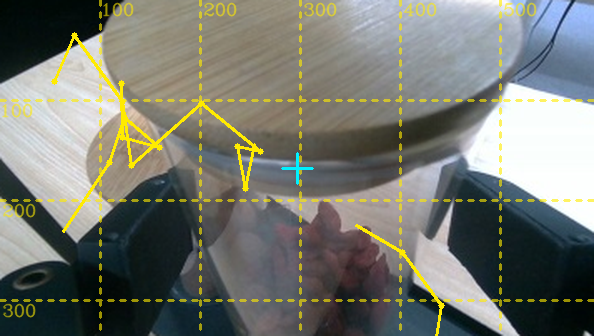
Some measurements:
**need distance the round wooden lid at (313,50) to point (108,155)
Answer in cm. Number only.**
11.2

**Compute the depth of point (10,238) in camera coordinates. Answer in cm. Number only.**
23.6

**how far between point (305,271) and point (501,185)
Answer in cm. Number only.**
4.9

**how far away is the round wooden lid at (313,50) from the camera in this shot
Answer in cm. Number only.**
5.2

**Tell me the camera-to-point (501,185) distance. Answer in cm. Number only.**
8.3

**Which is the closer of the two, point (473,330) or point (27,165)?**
point (473,330)

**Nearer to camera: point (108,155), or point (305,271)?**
point (305,271)

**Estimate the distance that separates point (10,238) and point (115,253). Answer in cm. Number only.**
23.9

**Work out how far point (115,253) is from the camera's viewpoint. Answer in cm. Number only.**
6.2

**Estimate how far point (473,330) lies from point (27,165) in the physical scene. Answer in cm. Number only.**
32.7

